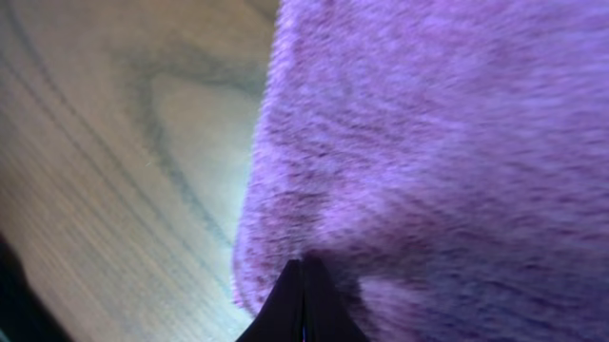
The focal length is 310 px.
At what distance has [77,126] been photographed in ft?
0.466

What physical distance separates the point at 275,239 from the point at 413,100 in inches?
2.34

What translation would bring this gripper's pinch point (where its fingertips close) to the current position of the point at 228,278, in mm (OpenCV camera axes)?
(-27, 7, 22)

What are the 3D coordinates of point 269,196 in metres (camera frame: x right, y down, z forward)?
(-0.010, 0.009, 0.099)

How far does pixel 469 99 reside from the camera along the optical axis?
0.073 meters

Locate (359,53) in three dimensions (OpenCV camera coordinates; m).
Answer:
(0.015, -0.031, 0.081)

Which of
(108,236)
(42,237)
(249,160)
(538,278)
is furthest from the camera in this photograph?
(42,237)

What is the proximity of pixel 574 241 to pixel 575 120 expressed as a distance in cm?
2.8

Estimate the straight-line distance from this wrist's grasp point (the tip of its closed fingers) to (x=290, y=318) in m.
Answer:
0.033

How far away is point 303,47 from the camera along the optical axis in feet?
0.283

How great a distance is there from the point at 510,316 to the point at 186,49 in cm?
12.6

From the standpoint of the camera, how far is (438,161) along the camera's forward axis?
78 mm

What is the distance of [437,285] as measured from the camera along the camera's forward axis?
8.5 centimetres

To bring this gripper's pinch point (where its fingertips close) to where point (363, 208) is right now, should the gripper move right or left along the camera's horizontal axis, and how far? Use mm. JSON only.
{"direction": "right", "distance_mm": 18}

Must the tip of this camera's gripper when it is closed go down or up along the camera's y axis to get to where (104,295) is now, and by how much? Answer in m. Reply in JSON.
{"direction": "down", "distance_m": 0.030}

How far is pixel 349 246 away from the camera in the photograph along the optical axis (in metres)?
0.091

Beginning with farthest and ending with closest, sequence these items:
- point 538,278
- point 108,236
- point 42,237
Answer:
point 42,237 > point 108,236 > point 538,278

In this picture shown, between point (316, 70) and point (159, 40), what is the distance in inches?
2.56

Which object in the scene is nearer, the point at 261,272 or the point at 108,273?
the point at 261,272

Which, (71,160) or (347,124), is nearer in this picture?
(347,124)

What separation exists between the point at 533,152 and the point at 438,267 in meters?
0.037

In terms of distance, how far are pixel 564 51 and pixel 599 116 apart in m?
0.015

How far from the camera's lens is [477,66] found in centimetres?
7.2

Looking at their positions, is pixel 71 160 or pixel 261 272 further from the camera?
pixel 71 160

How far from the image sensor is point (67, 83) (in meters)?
0.140

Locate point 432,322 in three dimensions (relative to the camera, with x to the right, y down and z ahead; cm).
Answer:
(3.7, 4.4, 8.7)

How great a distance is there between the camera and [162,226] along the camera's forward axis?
0.421 ft
